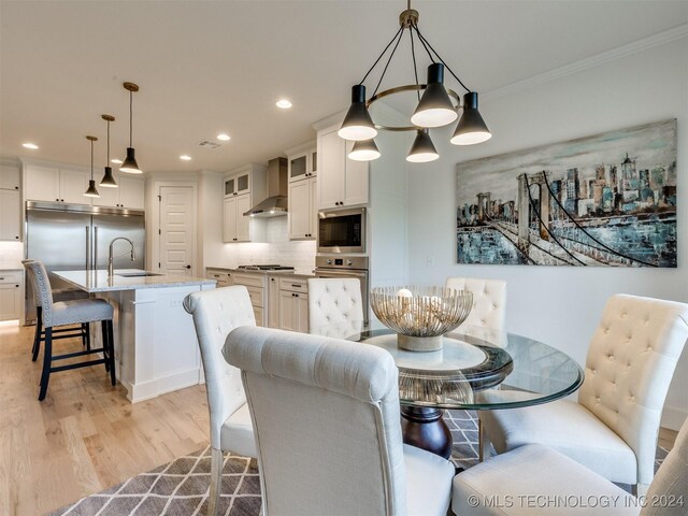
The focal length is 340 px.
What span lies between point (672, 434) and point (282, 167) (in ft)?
15.5

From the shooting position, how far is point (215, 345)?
55.9 inches

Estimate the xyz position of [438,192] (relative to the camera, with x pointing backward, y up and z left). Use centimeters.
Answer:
(-336, 65, -94)

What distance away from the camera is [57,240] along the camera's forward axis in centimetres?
517

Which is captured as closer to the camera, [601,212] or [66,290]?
[601,212]

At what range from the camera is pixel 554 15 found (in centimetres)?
201

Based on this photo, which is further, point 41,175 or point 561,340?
point 41,175

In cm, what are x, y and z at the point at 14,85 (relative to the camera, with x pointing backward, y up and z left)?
(-286, 146, 279)

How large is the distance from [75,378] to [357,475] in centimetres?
337

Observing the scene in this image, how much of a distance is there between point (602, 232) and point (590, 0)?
1.43m

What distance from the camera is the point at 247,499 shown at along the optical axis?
1.57 metres

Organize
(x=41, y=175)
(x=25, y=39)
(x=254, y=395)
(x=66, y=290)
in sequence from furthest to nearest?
1. (x=41, y=175)
2. (x=66, y=290)
3. (x=25, y=39)
4. (x=254, y=395)

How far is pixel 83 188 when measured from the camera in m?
5.46

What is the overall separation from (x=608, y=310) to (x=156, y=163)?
5876 mm

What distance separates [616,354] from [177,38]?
3020 millimetres

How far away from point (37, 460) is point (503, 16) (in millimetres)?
3661

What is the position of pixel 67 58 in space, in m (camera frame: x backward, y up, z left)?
(-2.48, 1.46, 2.03)

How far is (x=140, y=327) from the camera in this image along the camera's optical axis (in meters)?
2.57

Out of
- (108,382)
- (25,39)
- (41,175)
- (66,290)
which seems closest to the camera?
(25,39)

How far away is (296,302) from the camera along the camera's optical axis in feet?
12.8

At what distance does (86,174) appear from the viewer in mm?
5527

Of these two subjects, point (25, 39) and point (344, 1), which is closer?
point (344, 1)

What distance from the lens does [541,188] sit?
2.67 meters
